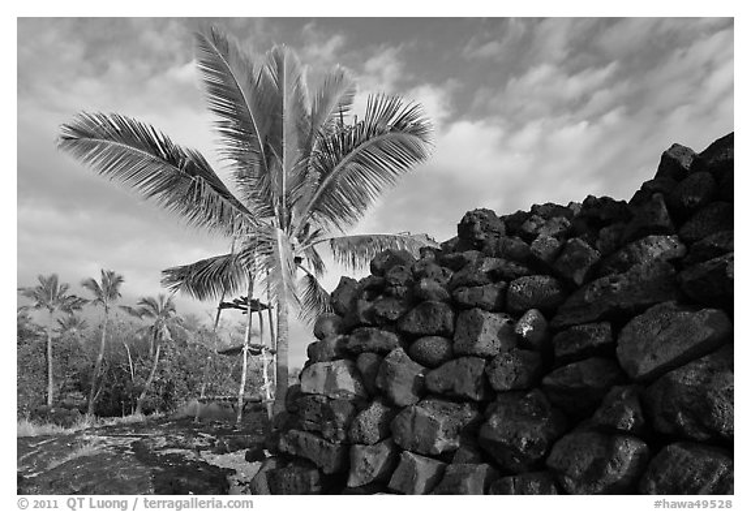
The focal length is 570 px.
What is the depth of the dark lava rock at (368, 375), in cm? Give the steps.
Endpoints: (375, 353), (368, 392)
Physical size ~ 28.8 cm
Apparent size = sqrt((375 - 368)**2 + (392 - 353)**2) = 40 px
Distance = focal length * physical size / apparent size = 570 * 28.8 / 40 = 410.4 cm
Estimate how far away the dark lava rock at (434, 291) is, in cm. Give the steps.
Endpoints: (414, 291), (448, 292)
Physical size ~ 24.1 cm
Apparent size = sqrt((448 - 414)**2 + (292 - 291)**2) = 34 px
Distance = focal length * physical size / apparent size = 570 * 24.1 / 34 = 404.0 cm
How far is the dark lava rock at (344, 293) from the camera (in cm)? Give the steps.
Endpoints: (353, 278), (335, 313)
Physical size ~ 33.1 cm
Apparent size = sqrt((353 - 335)**2 + (313 - 278)**2) = 39 px
Distance = focal length * physical size / apparent size = 570 * 33.1 / 39 = 483.8 cm
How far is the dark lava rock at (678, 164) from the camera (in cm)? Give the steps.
Endpoints: (683, 145), (670, 179)
Physical size ~ 21.2 cm
Apparent size = sqrt((683 - 670)**2 + (179 - 145)**2) = 36 px
Distance = focal length * physical size / apparent size = 570 * 21.2 / 36 = 335.7 cm
